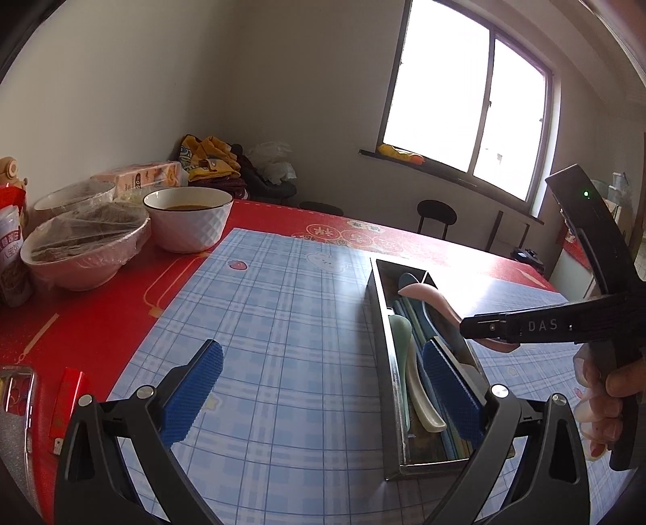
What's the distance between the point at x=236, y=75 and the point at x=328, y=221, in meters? 1.107 m
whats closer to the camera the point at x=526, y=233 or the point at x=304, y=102 the point at x=304, y=102
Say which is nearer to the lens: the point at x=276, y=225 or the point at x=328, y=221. the point at x=276, y=225
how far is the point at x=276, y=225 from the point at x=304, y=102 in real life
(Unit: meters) 0.966 m
